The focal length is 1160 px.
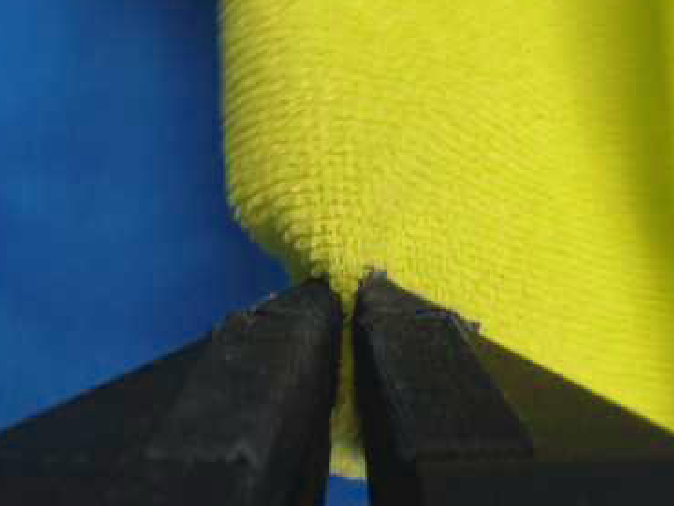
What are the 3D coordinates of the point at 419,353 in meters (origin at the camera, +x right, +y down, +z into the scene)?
(0.009, 0.011, 0.123)

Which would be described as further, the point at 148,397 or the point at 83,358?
the point at 83,358

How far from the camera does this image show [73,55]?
0.220m

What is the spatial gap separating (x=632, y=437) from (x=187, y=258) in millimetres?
132

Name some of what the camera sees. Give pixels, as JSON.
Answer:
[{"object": "towel", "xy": [541, 108]}]

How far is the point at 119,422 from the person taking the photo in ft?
0.324

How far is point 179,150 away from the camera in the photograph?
22.0 cm

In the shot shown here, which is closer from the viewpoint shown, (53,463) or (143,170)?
(53,463)

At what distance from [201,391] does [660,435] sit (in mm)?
41

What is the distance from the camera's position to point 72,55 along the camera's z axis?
220 millimetres

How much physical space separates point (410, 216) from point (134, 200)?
6.0cm

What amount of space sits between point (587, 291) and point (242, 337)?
90 millimetres

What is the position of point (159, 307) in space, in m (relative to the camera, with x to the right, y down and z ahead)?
(-0.033, 0.010, 0.216)

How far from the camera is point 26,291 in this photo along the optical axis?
0.701ft

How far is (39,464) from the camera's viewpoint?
0.294 ft

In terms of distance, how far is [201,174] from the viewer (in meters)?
0.220

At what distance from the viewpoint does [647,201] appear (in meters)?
0.215
